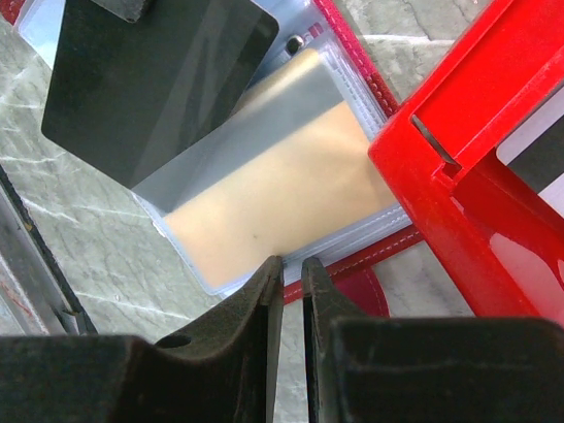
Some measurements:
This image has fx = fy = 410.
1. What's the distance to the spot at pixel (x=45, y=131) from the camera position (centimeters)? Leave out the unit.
14.9
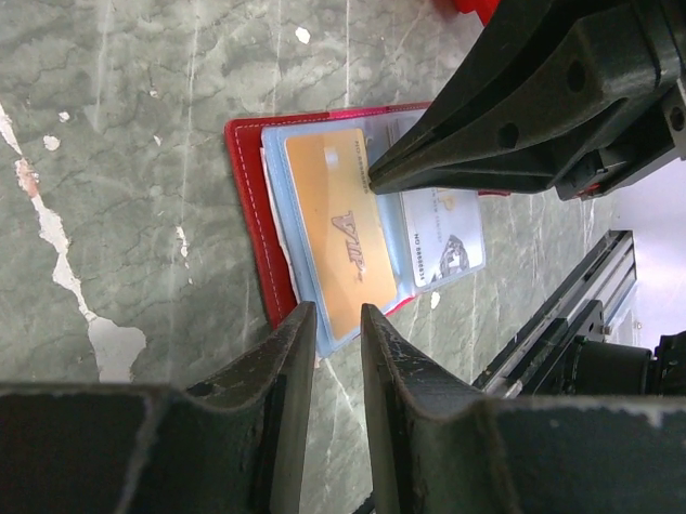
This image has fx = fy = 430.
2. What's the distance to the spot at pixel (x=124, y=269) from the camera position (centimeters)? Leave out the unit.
13.5
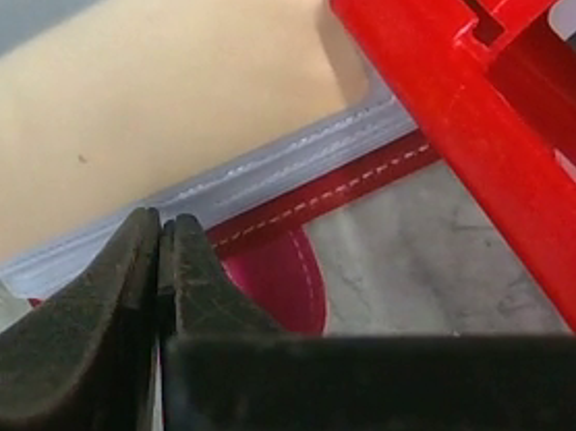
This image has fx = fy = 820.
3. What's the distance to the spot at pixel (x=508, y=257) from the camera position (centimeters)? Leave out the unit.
17.0
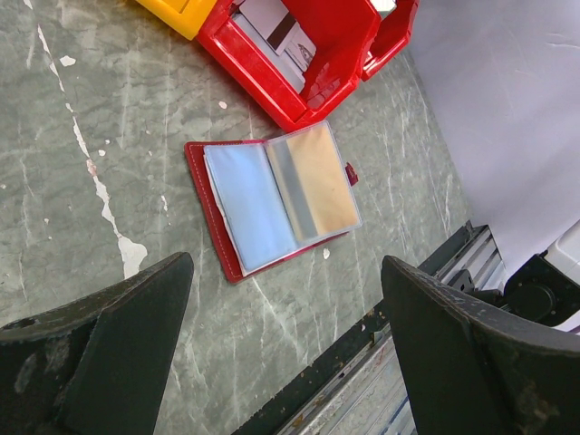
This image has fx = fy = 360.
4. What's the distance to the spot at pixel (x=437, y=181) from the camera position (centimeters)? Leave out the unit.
56.4
